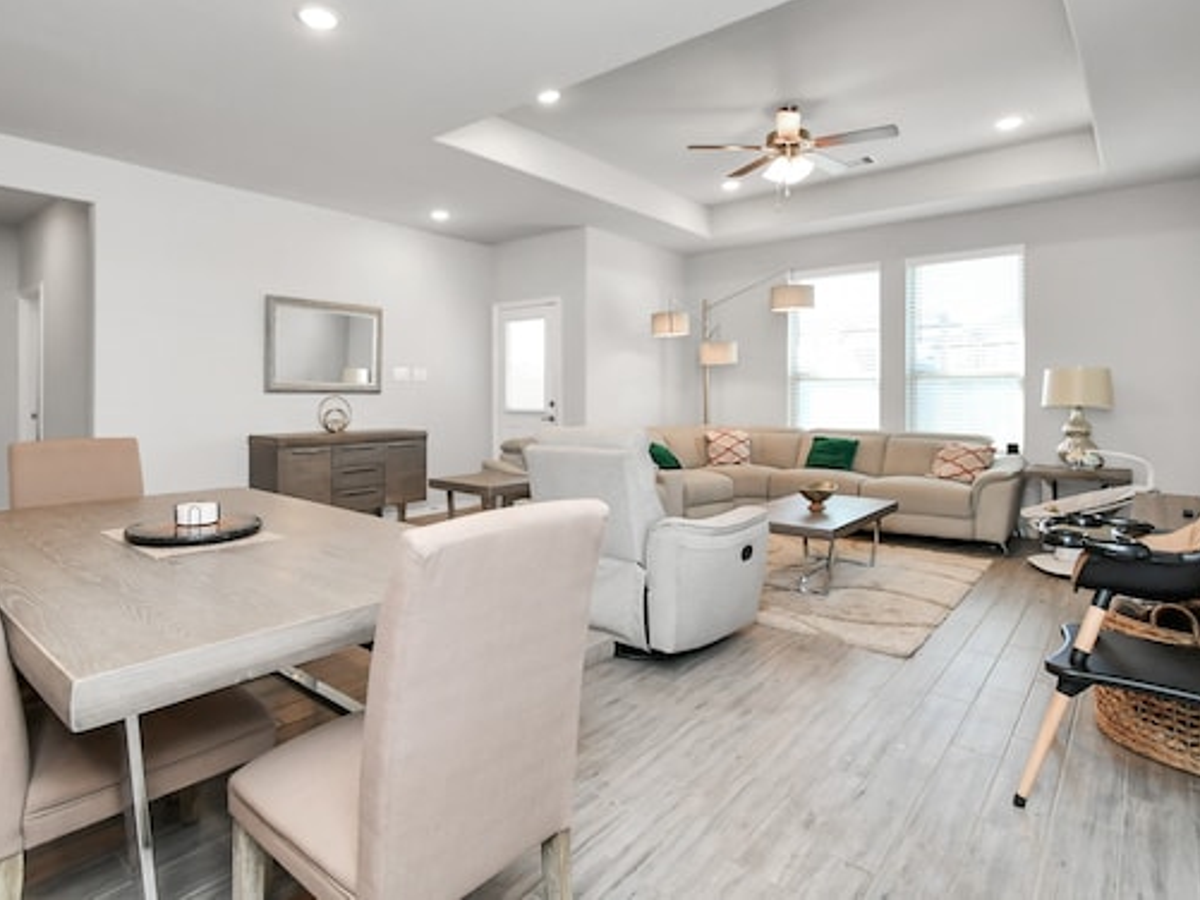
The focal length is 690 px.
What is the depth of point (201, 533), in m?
1.896
